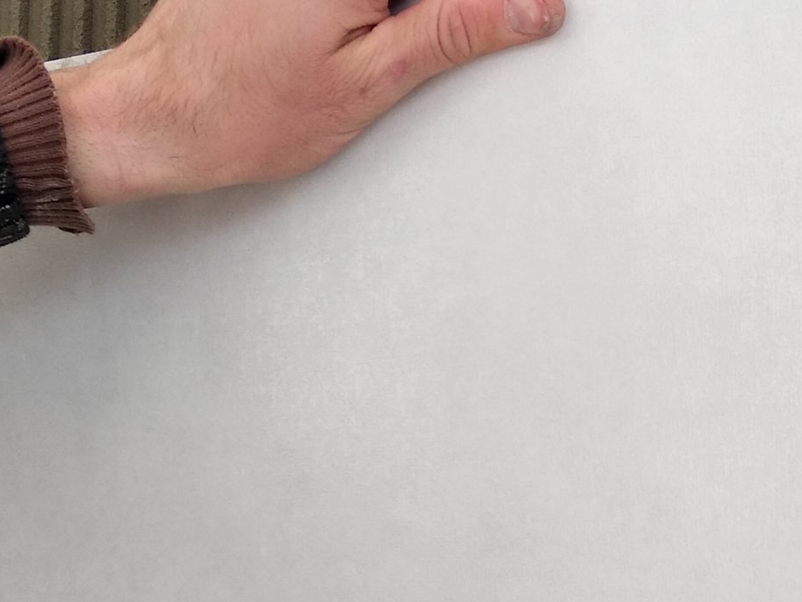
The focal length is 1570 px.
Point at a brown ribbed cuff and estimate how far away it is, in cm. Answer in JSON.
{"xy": [32, 136], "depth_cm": 54.4}
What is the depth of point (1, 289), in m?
0.592
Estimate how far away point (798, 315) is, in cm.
48.3
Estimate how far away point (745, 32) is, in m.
0.490
